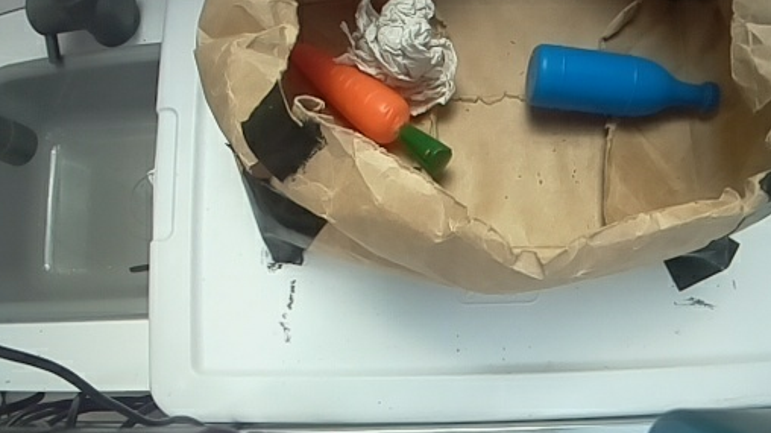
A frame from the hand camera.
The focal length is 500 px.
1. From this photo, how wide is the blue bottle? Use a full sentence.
The blue bottle is roughly 0.033 m across.
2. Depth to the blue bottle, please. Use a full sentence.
The estimated depth of the blue bottle from the camera is 0.268 m.
